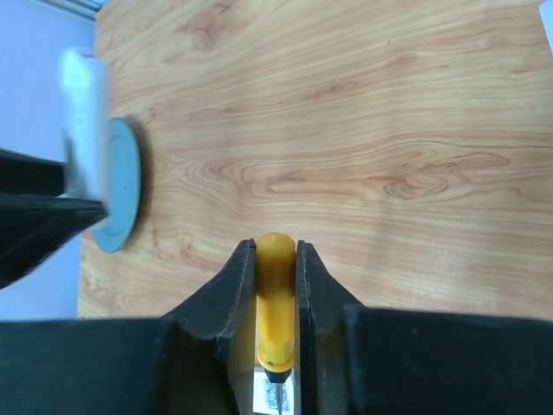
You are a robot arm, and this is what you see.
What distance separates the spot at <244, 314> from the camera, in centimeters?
8.3 cm
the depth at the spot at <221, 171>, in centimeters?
42.2 cm
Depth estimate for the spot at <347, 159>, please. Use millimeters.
302 mm
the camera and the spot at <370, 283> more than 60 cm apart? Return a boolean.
false
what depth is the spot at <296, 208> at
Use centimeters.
33.9 cm
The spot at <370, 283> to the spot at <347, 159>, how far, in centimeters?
9.9 cm
